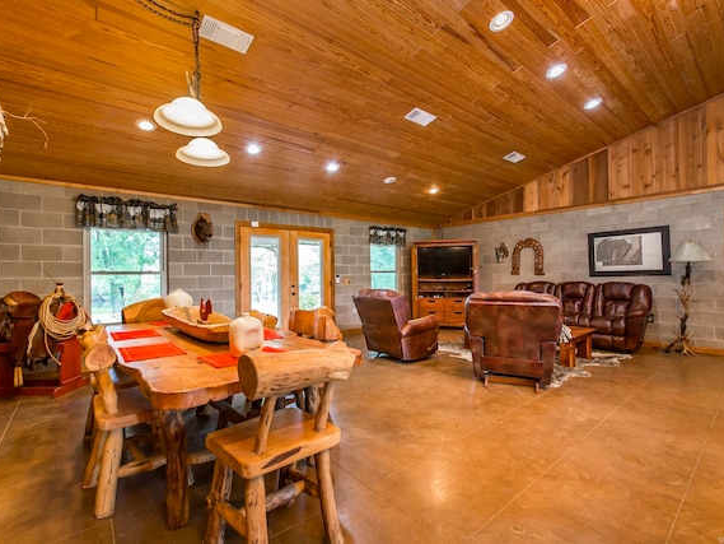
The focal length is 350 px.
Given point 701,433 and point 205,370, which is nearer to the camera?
point 205,370

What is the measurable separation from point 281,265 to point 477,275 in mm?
3879

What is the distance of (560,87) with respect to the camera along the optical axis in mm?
3858

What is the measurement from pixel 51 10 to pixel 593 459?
429 centimetres

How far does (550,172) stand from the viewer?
631 centimetres

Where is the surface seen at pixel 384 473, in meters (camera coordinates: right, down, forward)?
(0.13, 1.15, 1.99)

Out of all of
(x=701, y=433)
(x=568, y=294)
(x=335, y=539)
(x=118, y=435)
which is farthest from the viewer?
(x=568, y=294)

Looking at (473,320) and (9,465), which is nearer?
(9,465)

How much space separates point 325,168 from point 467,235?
13.5 ft

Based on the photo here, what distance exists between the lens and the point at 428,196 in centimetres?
641

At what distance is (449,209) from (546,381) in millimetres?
4548

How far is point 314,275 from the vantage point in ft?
20.4

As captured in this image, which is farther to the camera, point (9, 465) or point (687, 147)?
point (687, 147)

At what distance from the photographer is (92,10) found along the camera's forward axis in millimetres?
2110

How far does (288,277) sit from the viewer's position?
5.82 m

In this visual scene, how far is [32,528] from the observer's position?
1.52 m

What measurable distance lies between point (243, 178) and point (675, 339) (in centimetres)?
652

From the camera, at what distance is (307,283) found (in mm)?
6114

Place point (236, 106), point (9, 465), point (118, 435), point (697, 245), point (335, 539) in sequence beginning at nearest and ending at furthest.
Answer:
point (335, 539), point (118, 435), point (9, 465), point (236, 106), point (697, 245)

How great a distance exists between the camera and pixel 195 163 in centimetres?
212

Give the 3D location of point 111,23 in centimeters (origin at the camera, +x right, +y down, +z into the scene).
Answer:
(-163, -162, 221)

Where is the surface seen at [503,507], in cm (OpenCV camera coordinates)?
(68, 114, 171)

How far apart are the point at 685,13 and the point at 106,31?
15.6ft
